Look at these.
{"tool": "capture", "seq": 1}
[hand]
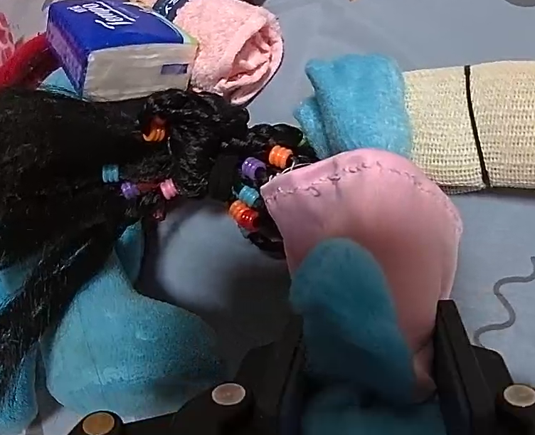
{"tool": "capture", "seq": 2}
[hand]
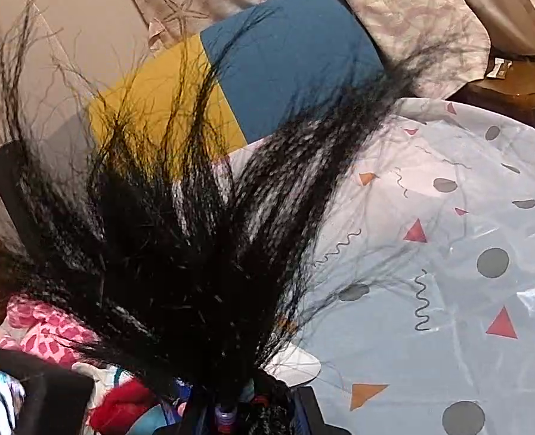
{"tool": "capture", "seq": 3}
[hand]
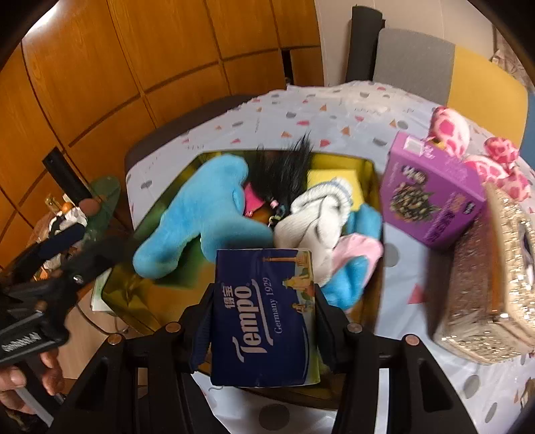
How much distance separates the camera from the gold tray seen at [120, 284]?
About 21.1 cm.
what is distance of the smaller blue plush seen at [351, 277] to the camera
Somewhere near 13.0 cm.
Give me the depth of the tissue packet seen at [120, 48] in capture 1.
The tissue packet seen at [120, 48] in capture 1 sits about 15.5 cm away.
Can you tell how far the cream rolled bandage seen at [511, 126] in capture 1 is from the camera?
It's about 11.3 cm away.
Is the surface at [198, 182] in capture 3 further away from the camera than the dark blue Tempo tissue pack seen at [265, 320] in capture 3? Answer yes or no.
yes
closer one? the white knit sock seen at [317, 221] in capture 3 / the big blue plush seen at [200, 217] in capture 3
The white knit sock.
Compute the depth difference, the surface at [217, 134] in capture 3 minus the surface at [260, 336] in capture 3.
The gap is 38.6 cm.
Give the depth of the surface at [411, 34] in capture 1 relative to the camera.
It's roughly 17.0 cm from the lens.
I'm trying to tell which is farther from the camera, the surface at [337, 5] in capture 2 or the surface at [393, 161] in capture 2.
The surface at [337, 5] in capture 2 is the more distant one.
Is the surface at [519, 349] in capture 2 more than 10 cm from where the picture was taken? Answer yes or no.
yes
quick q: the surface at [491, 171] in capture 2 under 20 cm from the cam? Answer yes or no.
no
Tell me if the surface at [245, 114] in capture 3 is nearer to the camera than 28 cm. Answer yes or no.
no
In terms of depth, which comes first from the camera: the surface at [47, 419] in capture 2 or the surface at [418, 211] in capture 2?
It looks like the surface at [47, 419] in capture 2 is nearer.
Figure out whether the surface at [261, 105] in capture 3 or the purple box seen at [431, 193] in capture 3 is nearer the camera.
The purple box seen at [431, 193] in capture 3, it seems.
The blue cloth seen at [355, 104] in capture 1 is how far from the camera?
Estimated at 12.5 cm.
